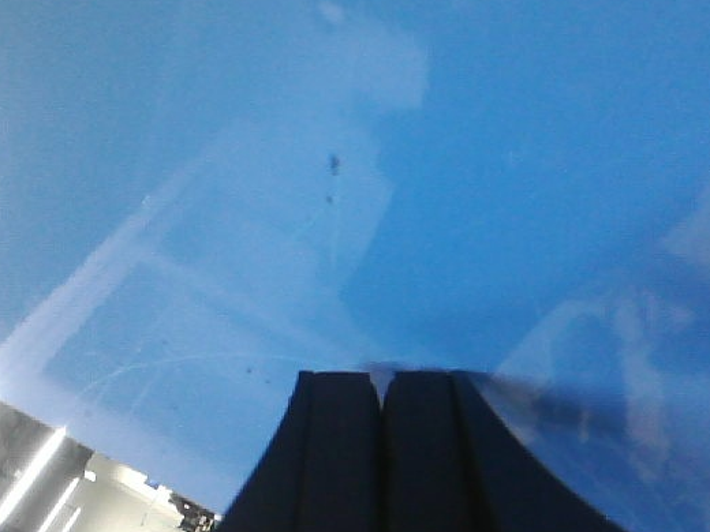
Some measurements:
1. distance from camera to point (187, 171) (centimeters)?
It's 11.3 centimeters away.
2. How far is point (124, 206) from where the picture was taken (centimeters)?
Approximately 12.5 centimeters.
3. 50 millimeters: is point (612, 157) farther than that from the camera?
yes
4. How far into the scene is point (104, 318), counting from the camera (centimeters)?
Point (104, 318) sits about 14.9 centimeters away.
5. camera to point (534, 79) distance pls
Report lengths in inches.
Maybe 3.4 inches.
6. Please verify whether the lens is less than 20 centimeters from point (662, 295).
yes
